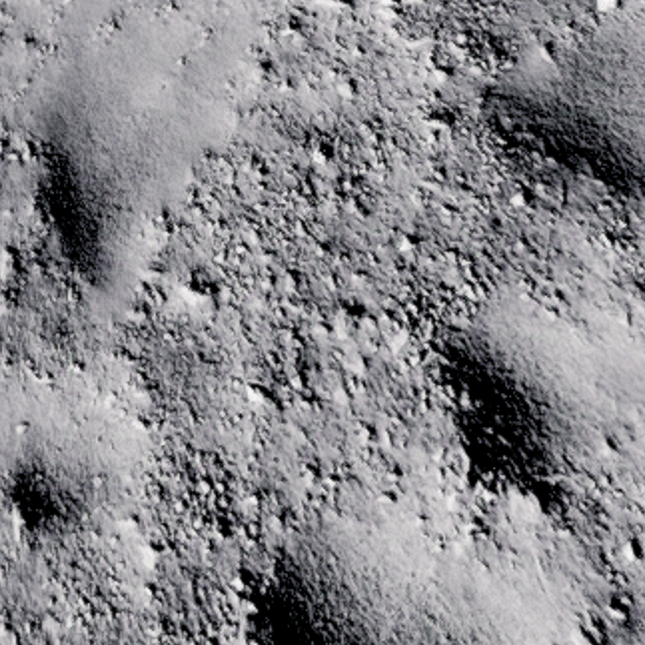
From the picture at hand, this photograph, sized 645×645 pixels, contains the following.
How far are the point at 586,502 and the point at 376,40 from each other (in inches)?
87.0

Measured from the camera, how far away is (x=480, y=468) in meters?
2.46

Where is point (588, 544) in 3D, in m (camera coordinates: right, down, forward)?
(0.93, 0.74, 2.28)

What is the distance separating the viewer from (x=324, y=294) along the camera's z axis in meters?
2.81

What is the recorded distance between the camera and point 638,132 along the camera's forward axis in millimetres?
2404

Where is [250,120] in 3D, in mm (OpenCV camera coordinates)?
(-351, -1014, 3125)

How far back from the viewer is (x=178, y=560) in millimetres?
2853

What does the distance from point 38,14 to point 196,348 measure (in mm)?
2416

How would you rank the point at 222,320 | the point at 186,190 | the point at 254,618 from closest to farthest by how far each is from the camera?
1. the point at 254,618
2. the point at 222,320
3. the point at 186,190

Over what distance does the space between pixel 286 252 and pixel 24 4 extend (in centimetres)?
252

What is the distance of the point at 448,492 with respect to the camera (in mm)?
2488

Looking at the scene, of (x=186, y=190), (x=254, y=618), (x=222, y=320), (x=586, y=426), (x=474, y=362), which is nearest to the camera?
(x=586, y=426)

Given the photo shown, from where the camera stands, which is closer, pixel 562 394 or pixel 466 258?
pixel 562 394

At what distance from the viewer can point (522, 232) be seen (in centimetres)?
253

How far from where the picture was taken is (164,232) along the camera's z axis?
3.18 m

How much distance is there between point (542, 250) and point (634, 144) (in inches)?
23.2

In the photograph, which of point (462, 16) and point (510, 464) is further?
point (462, 16)

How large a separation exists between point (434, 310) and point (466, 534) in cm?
82

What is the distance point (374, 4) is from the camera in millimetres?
2984

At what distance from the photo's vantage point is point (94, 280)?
10.8 feet

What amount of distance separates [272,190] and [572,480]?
177 cm

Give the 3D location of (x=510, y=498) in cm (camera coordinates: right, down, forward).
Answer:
(69, 61, 240)
